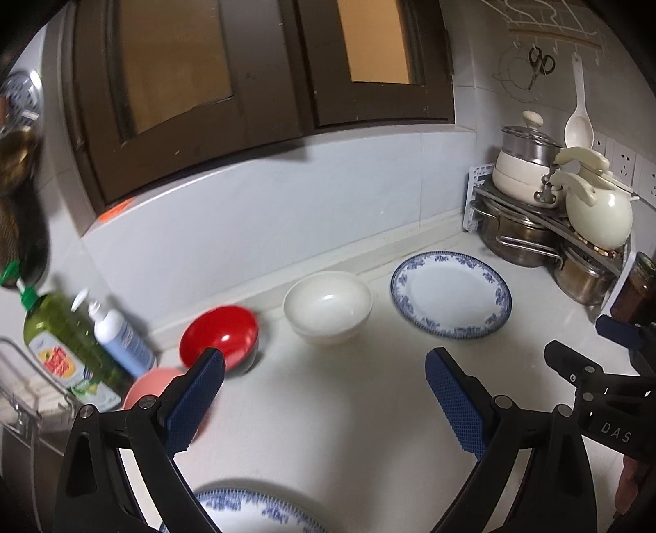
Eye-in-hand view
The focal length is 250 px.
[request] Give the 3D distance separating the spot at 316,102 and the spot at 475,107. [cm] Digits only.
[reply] 35.6
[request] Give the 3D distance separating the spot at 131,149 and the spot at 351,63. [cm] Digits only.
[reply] 38.1
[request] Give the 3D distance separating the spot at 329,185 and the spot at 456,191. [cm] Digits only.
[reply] 31.1
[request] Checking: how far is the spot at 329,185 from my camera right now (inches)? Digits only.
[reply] 14.3
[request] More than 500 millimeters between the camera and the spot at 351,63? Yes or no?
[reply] no
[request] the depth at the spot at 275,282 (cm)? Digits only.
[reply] 40.9
